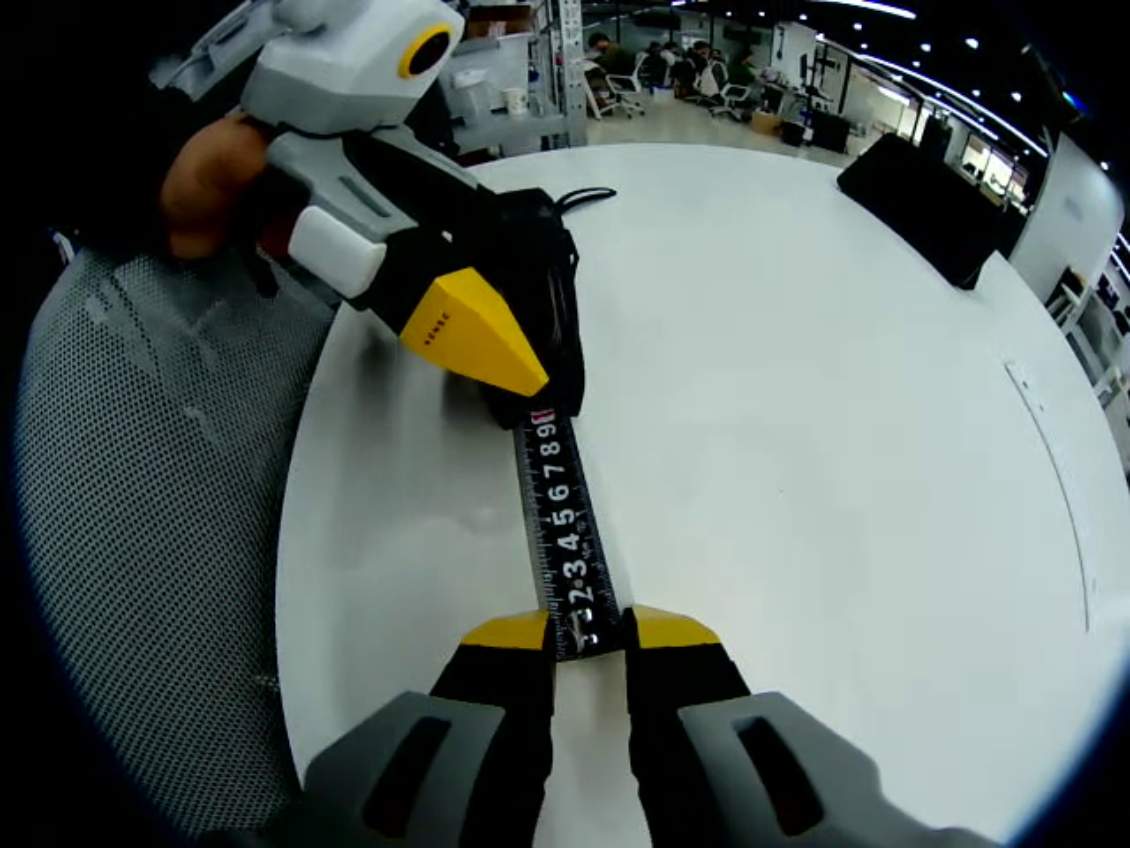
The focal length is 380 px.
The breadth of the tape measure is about 2.3 cm.
